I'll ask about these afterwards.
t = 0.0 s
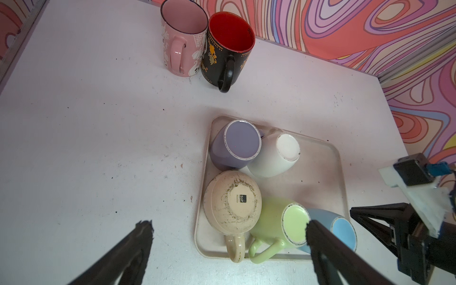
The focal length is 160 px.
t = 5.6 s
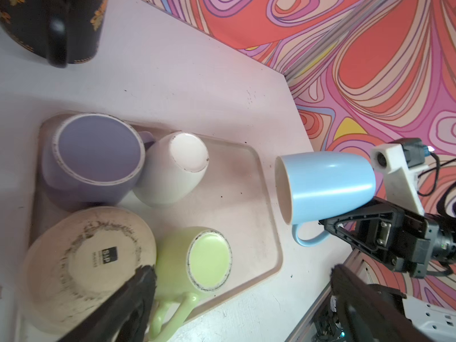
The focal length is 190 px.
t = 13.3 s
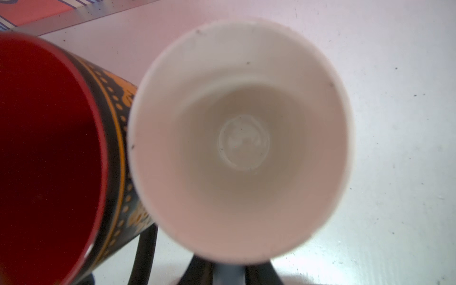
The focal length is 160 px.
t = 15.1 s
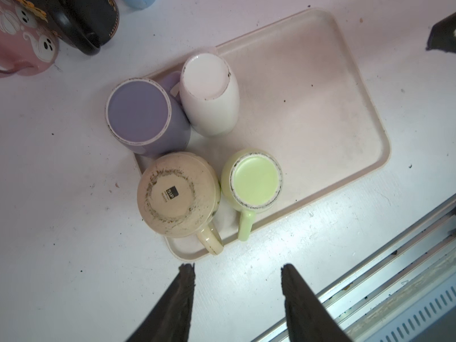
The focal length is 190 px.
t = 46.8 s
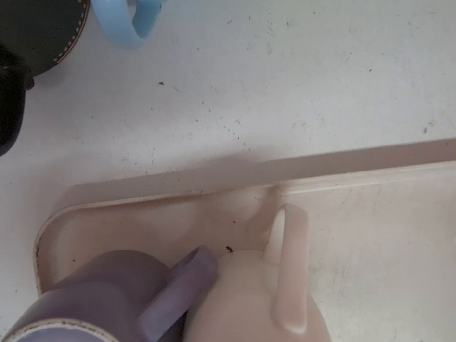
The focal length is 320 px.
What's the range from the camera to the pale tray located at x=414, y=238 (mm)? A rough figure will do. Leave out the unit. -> 213
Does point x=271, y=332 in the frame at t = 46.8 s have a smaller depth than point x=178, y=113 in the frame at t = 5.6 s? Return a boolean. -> true
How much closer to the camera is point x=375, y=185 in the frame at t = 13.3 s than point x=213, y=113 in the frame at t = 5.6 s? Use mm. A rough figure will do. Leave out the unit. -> 300
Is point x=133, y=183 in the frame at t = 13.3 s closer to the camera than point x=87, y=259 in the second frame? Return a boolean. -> true
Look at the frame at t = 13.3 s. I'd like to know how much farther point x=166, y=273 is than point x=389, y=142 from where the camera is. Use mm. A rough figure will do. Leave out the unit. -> 23
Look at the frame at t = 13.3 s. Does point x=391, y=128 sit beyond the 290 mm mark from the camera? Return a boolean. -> false
